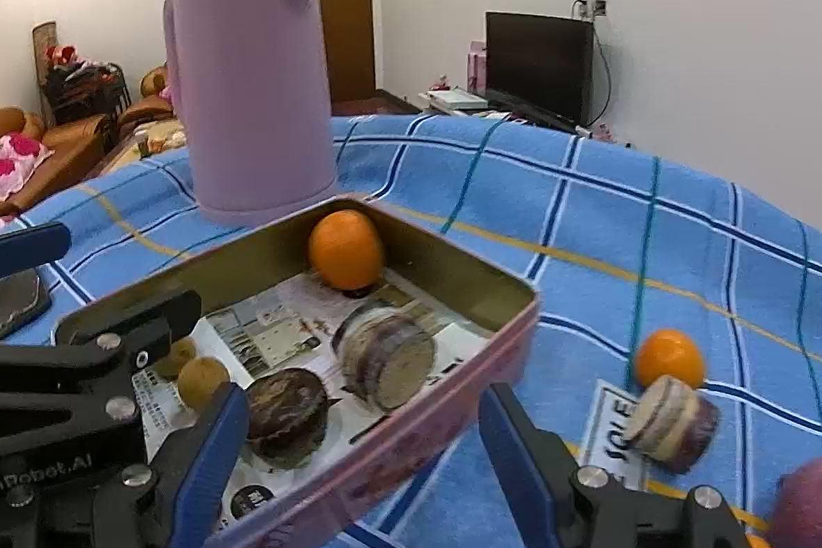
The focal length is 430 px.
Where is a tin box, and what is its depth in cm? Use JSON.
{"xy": [502, 336], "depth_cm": 16.1}
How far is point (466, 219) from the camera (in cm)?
33.1
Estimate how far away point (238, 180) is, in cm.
33.4
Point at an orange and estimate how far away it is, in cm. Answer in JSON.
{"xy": [346, 250], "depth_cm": 24.2}
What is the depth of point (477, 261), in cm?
20.8
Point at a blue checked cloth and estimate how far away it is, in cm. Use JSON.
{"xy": [704, 245], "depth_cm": 25.0}
